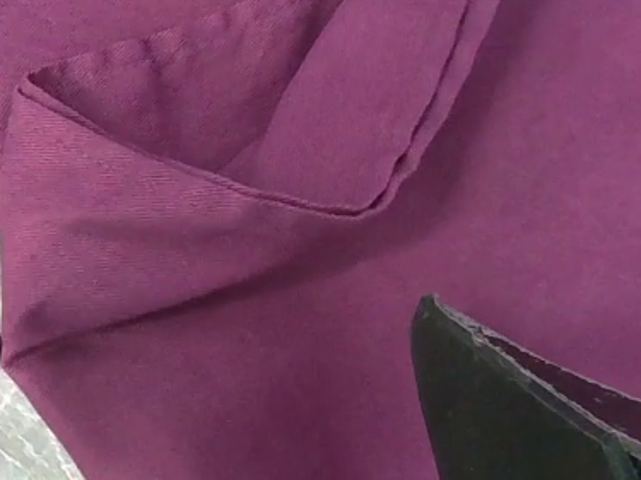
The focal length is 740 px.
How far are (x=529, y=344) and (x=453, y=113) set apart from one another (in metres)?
0.06

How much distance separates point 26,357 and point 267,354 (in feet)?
0.18

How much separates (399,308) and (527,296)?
1.16 inches

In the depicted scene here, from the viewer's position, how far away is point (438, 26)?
0.17 m

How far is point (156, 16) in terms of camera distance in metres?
0.18

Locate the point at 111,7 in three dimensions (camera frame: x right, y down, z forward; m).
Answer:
(-0.051, -0.057, 0.175)

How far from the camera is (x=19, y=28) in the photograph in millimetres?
169

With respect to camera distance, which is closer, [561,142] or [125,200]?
[125,200]

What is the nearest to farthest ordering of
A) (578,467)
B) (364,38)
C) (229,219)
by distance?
(578,467) < (229,219) < (364,38)

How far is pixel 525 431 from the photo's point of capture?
0.335 ft

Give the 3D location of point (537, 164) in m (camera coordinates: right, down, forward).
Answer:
(0.051, -0.018, 0.185)

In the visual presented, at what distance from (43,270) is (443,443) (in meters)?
0.09

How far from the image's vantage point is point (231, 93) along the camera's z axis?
0.18 meters

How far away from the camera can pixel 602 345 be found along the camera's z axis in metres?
0.18

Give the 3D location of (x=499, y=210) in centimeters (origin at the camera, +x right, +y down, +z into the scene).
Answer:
(4.2, -0.7, 18.4)

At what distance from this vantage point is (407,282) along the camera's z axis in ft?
0.59

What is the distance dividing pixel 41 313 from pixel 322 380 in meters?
0.07

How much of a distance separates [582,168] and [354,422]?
0.08 meters

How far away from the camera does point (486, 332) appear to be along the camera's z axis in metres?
0.13

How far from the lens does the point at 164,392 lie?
0.16m

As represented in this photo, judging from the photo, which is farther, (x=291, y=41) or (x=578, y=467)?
(x=291, y=41)

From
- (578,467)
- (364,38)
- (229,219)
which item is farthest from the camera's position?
(364,38)

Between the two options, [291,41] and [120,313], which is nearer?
[120,313]
